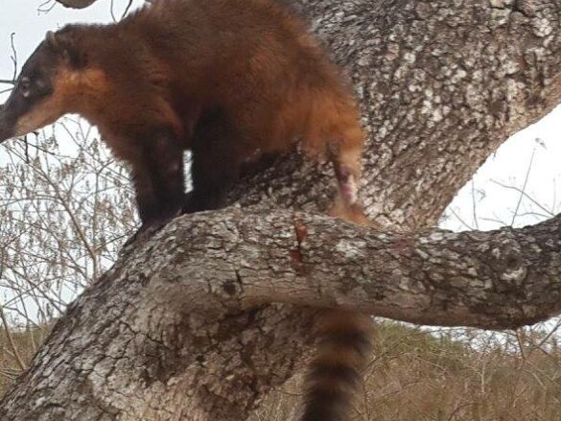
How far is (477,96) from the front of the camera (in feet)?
12.7

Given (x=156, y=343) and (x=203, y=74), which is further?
(x=203, y=74)

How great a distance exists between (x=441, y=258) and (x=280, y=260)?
469 millimetres

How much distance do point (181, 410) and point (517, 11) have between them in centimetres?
222

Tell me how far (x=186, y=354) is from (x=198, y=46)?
1.43 metres

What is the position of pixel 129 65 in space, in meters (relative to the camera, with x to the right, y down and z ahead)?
(-0.64, -0.62, 4.10)

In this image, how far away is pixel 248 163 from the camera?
370cm

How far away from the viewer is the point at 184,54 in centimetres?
399

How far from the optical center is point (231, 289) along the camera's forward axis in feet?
9.53

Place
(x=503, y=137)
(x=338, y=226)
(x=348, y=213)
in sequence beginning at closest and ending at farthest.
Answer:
(x=338, y=226) < (x=348, y=213) < (x=503, y=137)

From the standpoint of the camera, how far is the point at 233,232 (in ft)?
9.57

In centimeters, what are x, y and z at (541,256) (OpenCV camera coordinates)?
(74, 13, 275)

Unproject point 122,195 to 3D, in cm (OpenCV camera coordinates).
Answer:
(-110, -11, 667)

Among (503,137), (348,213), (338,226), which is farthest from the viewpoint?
(503,137)

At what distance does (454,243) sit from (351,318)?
1.73 feet

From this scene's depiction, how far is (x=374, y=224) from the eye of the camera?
3.57m

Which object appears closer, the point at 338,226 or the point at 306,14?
the point at 338,226

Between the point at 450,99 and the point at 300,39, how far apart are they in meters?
0.64

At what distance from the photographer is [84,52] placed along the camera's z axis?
421cm

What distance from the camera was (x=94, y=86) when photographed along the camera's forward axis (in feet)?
13.7

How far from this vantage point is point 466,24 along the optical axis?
3963 mm

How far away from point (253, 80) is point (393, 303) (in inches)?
50.7

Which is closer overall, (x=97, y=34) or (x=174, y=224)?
(x=174, y=224)
